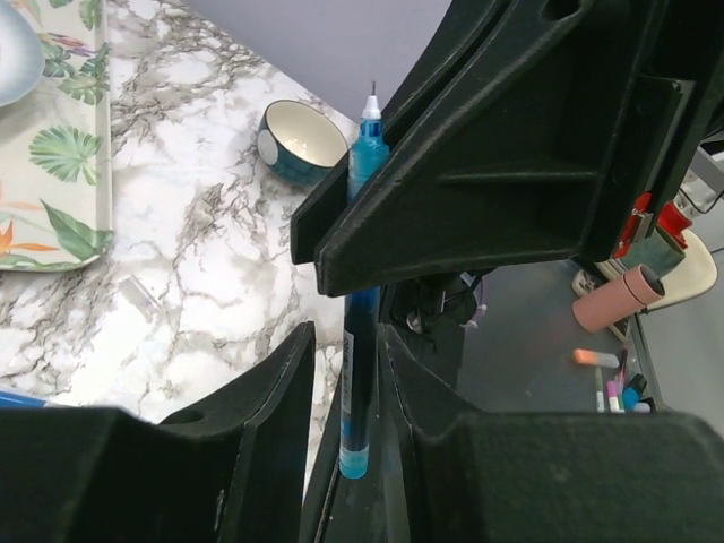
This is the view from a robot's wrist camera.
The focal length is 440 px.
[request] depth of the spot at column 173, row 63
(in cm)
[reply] approx. 58.1 cm
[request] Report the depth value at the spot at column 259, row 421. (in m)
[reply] approx. 0.070 m
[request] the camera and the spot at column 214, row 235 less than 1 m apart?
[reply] yes
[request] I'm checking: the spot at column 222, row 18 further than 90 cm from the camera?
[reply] no
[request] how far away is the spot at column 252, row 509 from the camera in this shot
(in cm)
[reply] approx. 6.6 cm
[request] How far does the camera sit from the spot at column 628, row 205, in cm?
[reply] approx. 11.6 cm
